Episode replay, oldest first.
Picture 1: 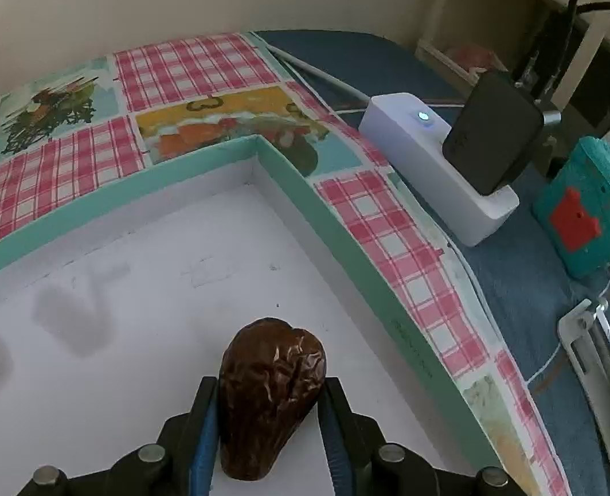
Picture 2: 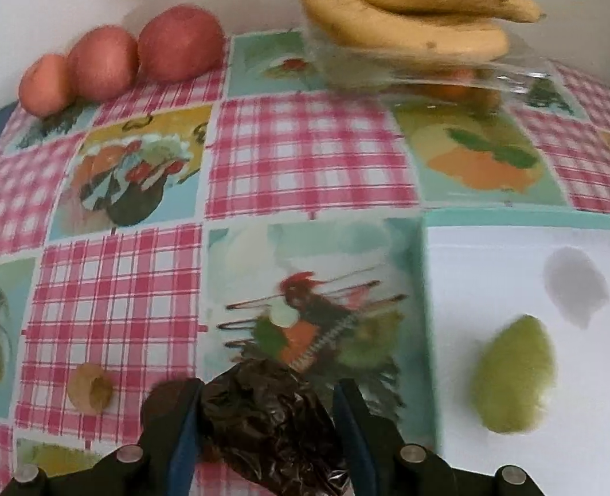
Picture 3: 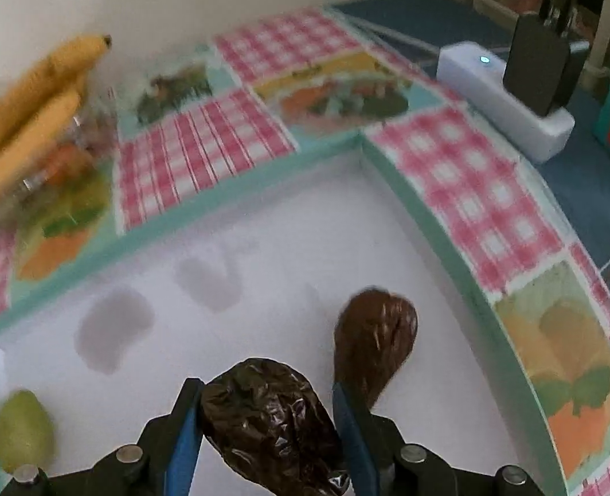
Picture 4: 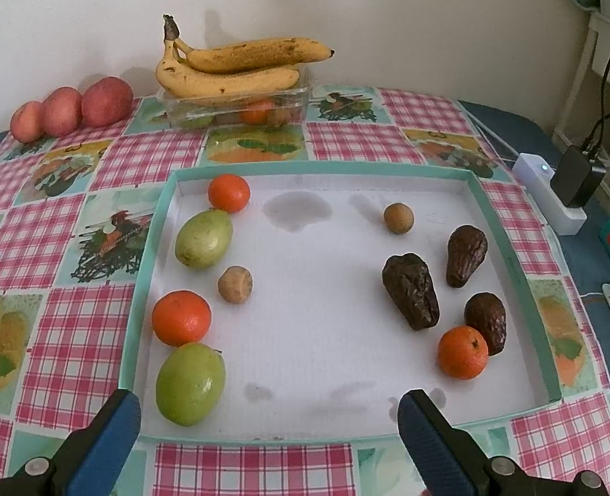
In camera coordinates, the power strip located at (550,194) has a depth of 0.343 m.
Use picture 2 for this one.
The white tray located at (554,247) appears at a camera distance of 0.179 m.
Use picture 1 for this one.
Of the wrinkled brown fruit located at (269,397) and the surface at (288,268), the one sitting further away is the surface at (288,268).
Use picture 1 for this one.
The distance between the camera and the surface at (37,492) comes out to 0.044 m.
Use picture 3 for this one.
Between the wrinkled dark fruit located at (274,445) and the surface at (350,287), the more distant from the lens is the surface at (350,287).
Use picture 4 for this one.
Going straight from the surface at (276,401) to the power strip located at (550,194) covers 0.378 m.
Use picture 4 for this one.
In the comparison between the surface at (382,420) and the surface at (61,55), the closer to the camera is the surface at (382,420).
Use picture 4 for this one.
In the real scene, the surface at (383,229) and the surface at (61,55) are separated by 0.572 m, point to point.
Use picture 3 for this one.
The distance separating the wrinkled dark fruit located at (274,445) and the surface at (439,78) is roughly 0.290 m.
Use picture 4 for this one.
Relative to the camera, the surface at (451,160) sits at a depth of 0.384 m.
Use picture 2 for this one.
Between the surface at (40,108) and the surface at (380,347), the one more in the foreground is the surface at (380,347).
